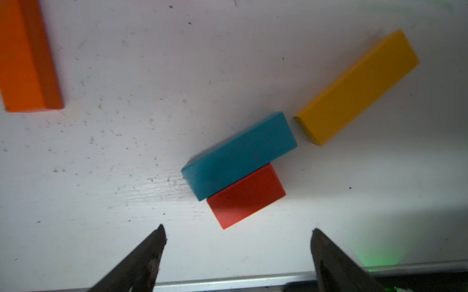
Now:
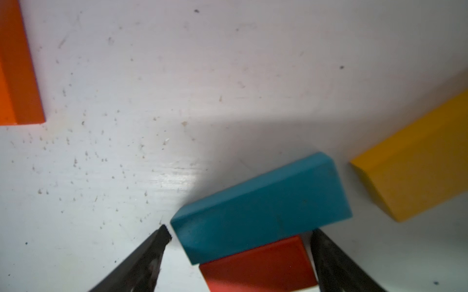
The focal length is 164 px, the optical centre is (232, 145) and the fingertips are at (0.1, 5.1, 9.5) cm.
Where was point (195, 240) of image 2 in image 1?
[201, 180]
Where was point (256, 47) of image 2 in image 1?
[230, 46]
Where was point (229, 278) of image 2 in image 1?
[228, 204]
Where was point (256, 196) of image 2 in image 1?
[238, 142]
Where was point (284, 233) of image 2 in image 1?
[260, 164]
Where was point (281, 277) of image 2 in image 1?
[263, 194]
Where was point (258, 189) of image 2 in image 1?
[239, 137]
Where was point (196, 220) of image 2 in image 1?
[200, 166]
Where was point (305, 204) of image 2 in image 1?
[269, 142]
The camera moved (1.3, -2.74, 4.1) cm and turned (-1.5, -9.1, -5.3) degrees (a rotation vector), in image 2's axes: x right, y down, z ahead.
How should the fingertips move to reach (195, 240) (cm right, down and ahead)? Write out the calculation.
In image 1: (201, 180)
Lens distortion: small
With the camera's turn undone = (201, 180) rotated by (1.5, 9.1, 5.3) degrees = (225, 173)
Disparity in y = 173 − 240 = -67 px
Pixels from centre = 173 − 145 = 28 px
Depth = (focal length × move down − pixels from centre × move ahead) ÷ disparity = (164 × (-2.74) − 28 × 4.1) ÷ (-67) = (-449.36 − 114.8) ÷ (-67) = -564.16 ÷ (-67) = 8.4 cm
Right of the camera ≈ -1.9 cm
Down from the camera ≈ 4.6 cm
Offset = (right, down, depth) − fingertips = (-1.9, 4.6, 8.4) − (0.1, 5.1, 9.5) = (-2.0, -0.5, -1.1) cm
Between the fingers? yes
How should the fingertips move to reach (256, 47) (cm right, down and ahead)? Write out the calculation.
In image 1: (230, 46)
Lens distortion: small
With the camera's turn undone = (230, 46) rotated by (1.5, 9.1, 5.3) degrees = (266, 40)
Disparity in x = 266 − 256 = 10 px
Pixels from centre = 266 − 232 = 34 px
Depth = (focal length × move right − pixels from centre × move ahead) ÷ disparity = (164 × 1.3 − 34 × 4.1) ÷ 10 = (213.2 − 139.4) ÷ 10 = 73.8 ÷ 10 = 7.4 cm
Right of the camera ≈ 1.1 cm
Down from the camera ≈ -4.1 cm
Offset = (right, down, depth) − fingertips = (1.1, -4.1, 7.4) − (0.1, 5.1, 9.5) = (1.0, -9.2, -2.1) cm
Between the fingers? no
